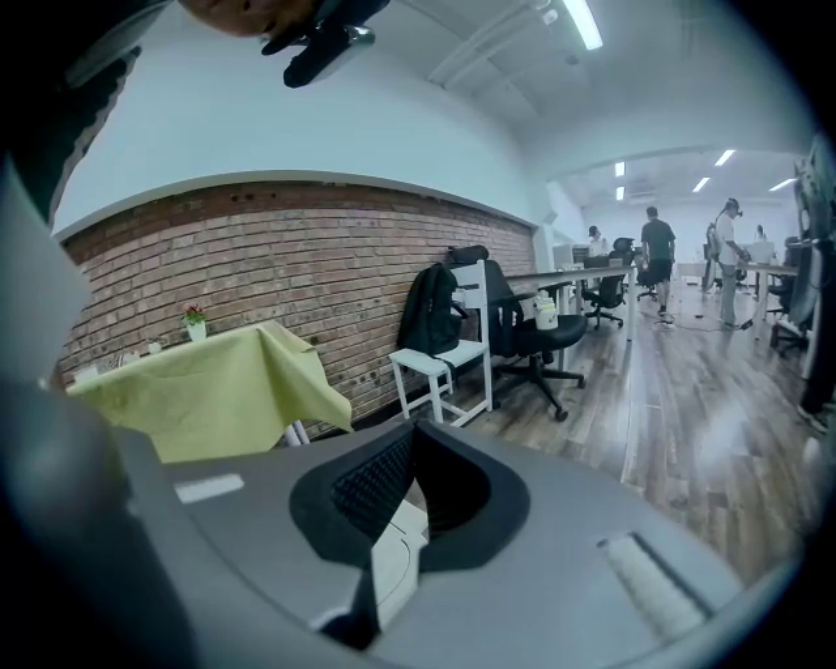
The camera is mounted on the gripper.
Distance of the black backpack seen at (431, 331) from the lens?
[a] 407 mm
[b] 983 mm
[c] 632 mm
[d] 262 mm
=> b
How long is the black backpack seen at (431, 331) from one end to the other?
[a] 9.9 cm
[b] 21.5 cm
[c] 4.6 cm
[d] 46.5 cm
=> d
